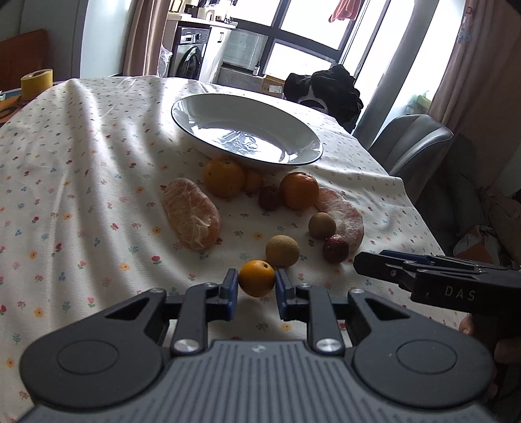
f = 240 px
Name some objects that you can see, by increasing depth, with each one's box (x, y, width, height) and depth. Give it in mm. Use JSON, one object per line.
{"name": "orange", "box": [238, 260, 37, 38], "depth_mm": 138}
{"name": "peeled pomelo segment", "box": [162, 178, 59, 74], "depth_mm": 183}
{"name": "round tan fruit", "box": [265, 235, 35, 32], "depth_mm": 187}
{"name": "dark red round fruit", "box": [322, 234, 27, 30], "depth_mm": 207}
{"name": "orange", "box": [203, 158, 43, 40], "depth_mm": 220}
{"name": "round tan fruit", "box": [308, 212, 28, 27], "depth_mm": 226}
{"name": "dark red round fruit", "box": [259, 185, 24, 26], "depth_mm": 235}
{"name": "orange", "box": [279, 172, 40, 39], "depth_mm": 239}
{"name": "peeled pomelo segment", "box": [315, 187, 49, 66], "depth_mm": 244}
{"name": "white bowl", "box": [172, 93, 151, 77], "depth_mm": 349}
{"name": "gray chair", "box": [368, 115, 85, 88], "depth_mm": 949}
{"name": "washing machine", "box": [168, 26, 42, 54], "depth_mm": 1419}
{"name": "cardboard box", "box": [260, 75, 25, 23], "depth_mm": 2245}

